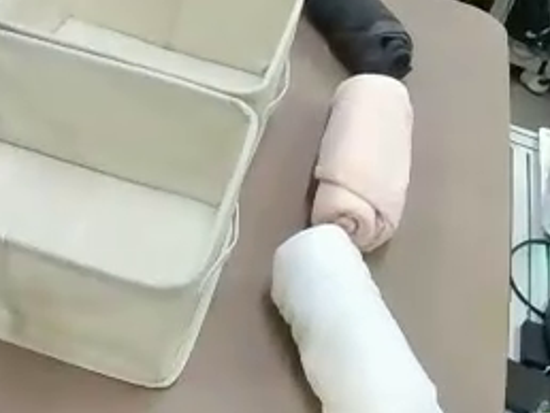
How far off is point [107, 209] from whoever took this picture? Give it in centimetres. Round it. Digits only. 72
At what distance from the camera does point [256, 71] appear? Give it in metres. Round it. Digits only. 0.90
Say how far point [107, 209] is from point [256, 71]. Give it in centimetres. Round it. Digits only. 28
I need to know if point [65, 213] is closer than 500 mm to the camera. no
